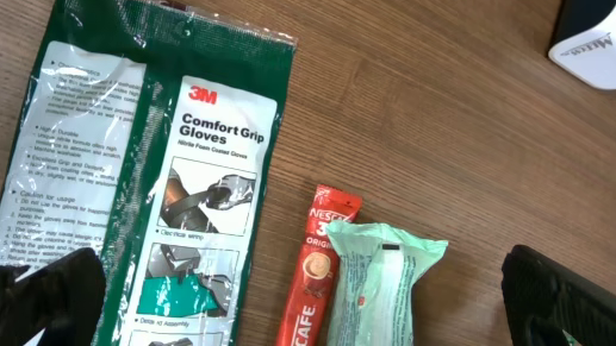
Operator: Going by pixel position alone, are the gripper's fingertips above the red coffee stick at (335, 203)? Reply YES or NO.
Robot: NO.
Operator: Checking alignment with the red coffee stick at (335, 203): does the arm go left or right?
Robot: Right.
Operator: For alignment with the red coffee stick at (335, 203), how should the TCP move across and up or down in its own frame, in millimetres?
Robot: Right by 19 millimetres and down by 80 millimetres.
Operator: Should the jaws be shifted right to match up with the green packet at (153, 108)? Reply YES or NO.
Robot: NO.
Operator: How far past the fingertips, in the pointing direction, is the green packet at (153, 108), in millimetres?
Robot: Roughly 125 millimetres.
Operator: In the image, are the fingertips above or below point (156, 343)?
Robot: Above.
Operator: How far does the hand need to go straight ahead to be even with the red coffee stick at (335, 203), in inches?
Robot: Roughly 5.3 inches.
